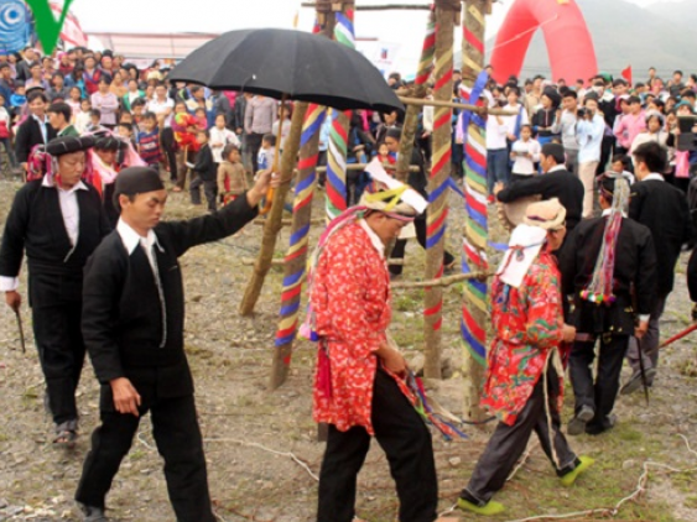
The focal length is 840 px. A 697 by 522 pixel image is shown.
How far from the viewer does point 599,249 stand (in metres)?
5.94

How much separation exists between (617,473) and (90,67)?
1546cm

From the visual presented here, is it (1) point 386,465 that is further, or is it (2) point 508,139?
(2) point 508,139

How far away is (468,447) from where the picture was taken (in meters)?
5.83

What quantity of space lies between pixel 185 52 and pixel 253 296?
78.5 feet

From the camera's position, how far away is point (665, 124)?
13.9m

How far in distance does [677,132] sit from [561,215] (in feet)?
28.4

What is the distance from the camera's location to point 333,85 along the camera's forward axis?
14.8ft

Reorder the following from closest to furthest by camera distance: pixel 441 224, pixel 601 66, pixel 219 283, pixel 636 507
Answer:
pixel 636 507 < pixel 441 224 < pixel 219 283 < pixel 601 66

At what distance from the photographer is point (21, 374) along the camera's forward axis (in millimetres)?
7048

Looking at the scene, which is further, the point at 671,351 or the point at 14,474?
the point at 671,351

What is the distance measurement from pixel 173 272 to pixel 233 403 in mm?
2338

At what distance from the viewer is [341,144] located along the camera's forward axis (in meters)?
6.40

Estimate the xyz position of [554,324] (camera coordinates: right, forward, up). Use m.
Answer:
(1.17, 4.77, -0.36)

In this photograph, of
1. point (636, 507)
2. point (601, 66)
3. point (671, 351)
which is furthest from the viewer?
point (601, 66)

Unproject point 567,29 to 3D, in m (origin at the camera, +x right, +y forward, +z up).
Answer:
(5.35, 20.39, 5.66)

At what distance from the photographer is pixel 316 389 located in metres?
4.25

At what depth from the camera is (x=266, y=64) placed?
15.0 ft

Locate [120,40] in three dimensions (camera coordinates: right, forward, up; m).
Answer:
(-8.32, 30.90, 8.08)

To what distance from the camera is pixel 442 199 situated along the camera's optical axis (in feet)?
21.4

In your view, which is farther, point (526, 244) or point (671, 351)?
point (671, 351)

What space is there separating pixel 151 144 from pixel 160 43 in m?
16.5

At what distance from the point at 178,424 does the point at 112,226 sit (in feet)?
6.26
